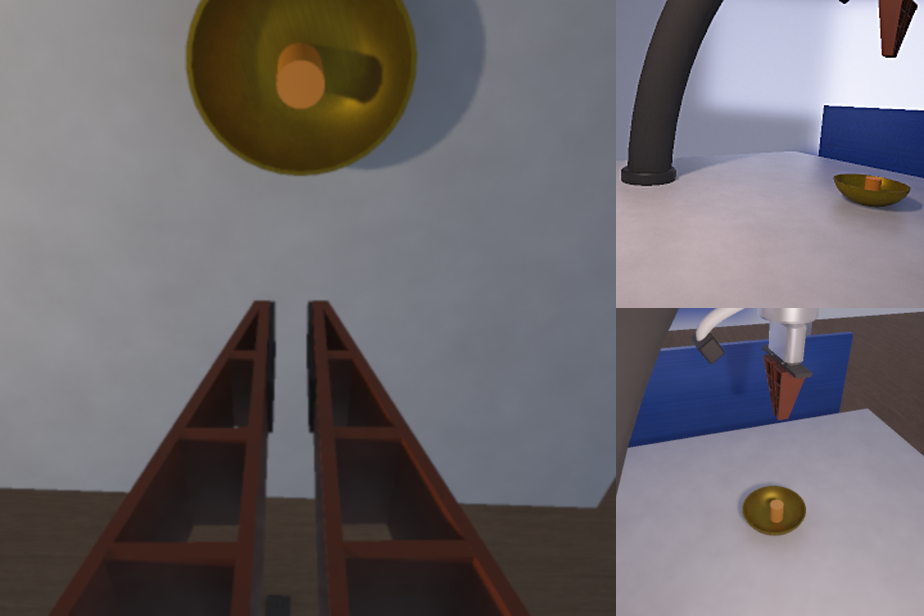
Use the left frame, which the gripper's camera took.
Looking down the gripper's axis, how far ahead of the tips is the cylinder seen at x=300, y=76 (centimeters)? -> 19.3
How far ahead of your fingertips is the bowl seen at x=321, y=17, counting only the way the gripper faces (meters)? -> 0.231
